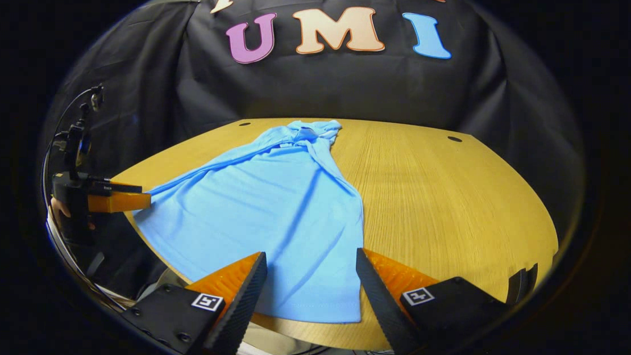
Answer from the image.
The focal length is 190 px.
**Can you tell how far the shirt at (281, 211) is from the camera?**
222 mm or so.

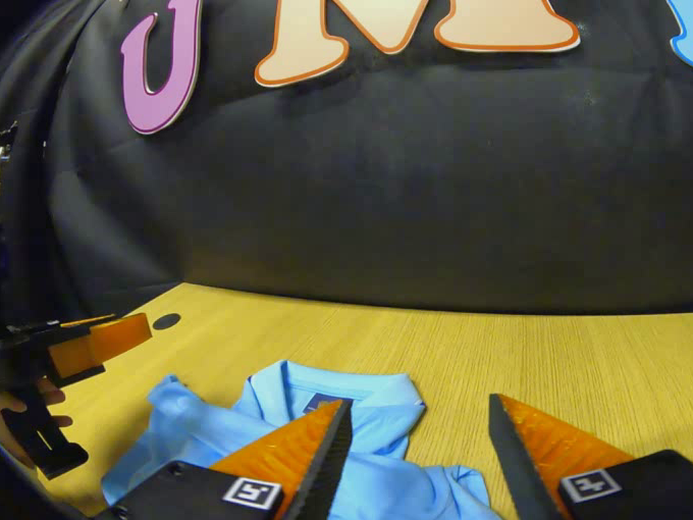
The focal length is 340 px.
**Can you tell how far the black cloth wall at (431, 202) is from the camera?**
336 mm or so.

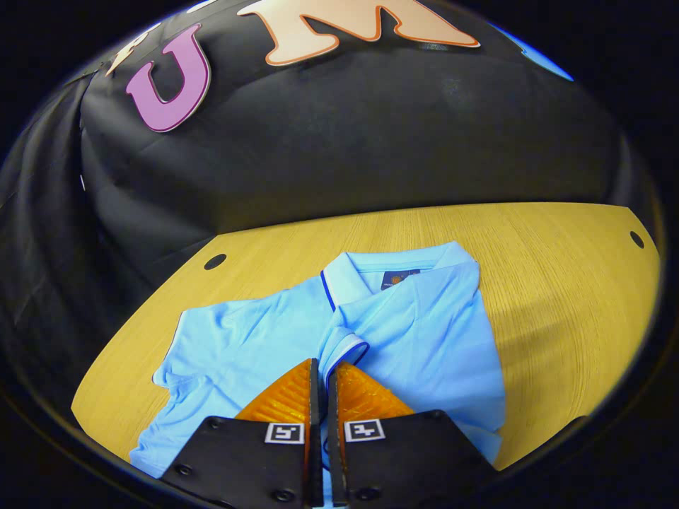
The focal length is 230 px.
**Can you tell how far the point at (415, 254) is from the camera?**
265 mm or so.

